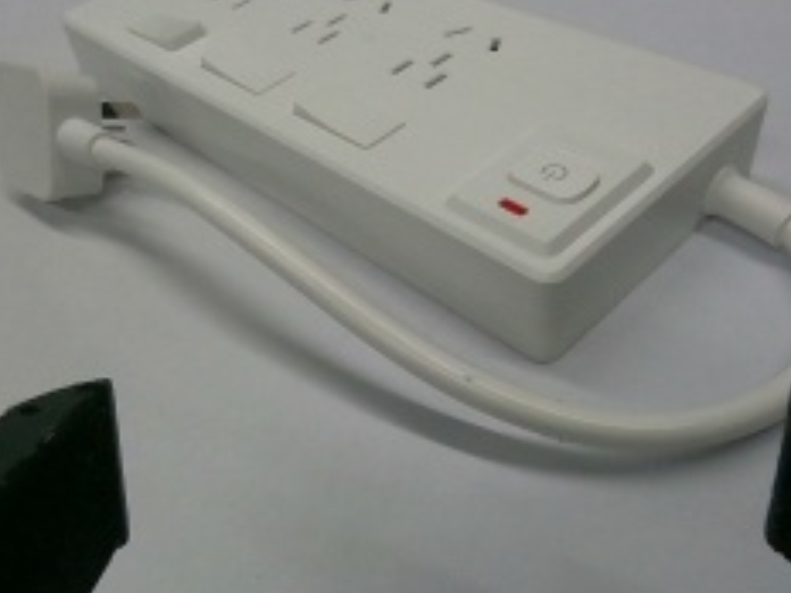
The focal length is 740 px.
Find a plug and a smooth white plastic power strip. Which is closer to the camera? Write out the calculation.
Plug: pixel (39, 97), depth ≈ 19.5 cm
Smooth white plastic power strip: pixel (513, 151), depth ≈ 17.1 cm
Comparison: 17.1 < 19.5
Closer: smooth white plastic power strip
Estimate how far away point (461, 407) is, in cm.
15.7
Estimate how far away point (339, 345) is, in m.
0.173
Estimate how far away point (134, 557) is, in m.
0.143
